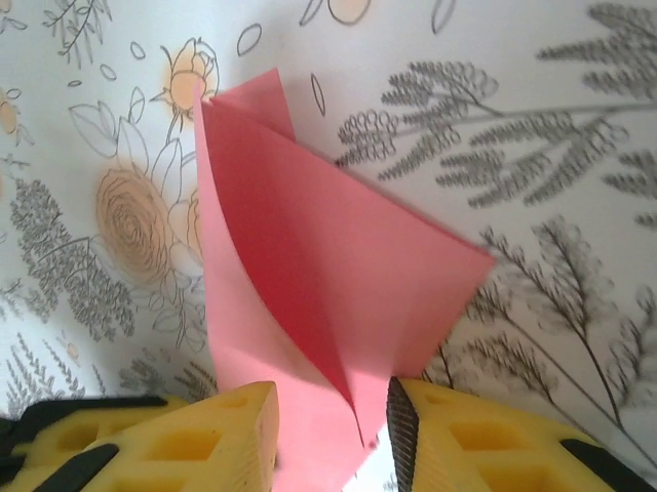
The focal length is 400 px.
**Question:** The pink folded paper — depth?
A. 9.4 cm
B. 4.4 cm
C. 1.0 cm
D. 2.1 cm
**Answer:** A. 9.4 cm

